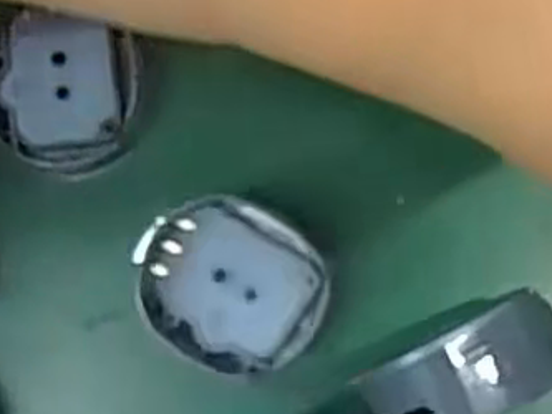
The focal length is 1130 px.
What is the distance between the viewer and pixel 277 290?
0.552ft

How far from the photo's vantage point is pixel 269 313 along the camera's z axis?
0.168 meters

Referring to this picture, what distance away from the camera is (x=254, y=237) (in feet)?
0.552

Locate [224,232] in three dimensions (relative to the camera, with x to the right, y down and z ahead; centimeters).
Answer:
(-0.8, 0.4, 16.9)

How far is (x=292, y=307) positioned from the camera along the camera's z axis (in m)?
0.168

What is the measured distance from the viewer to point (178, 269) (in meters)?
0.169

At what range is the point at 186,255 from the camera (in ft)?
0.555

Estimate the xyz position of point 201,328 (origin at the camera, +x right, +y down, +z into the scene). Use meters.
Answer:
(-0.011, 0.018, 0.169)

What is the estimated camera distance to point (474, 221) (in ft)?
0.617

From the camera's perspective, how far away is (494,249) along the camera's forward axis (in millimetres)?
188

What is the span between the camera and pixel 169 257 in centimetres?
17.0

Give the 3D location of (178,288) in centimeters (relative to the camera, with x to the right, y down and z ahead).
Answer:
(-1.5, 1.2, 16.9)
